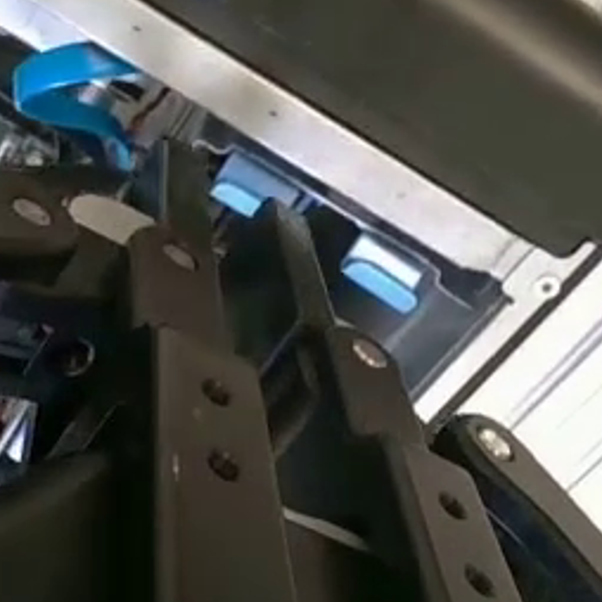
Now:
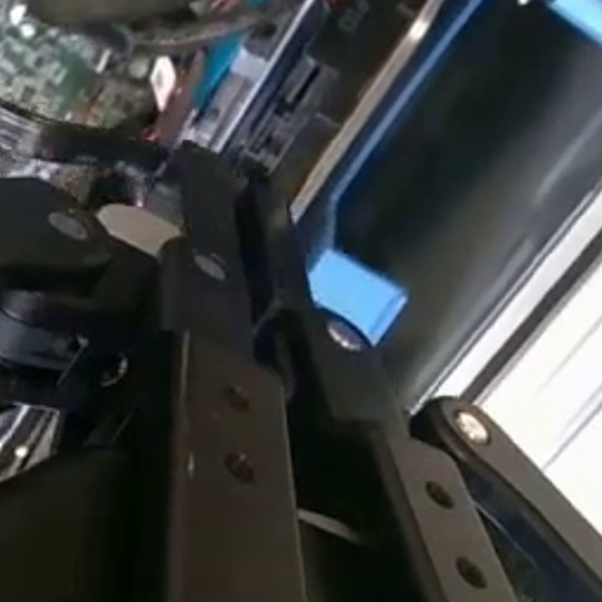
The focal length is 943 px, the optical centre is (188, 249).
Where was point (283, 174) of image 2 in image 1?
hidden
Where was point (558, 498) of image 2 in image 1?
on the gripper
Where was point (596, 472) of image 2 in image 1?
hidden
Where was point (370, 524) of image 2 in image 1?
on the gripper
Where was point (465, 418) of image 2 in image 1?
on the gripper
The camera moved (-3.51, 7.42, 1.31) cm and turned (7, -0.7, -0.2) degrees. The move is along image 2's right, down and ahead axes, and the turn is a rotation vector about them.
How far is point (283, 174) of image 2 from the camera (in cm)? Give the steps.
Match in image 1: hidden, so can't triangulate
Depth: about 20.5 cm
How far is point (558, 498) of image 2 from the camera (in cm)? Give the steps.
Match in image 1: it moves with the camera, so can't triangulate
Depth: about 10.9 cm
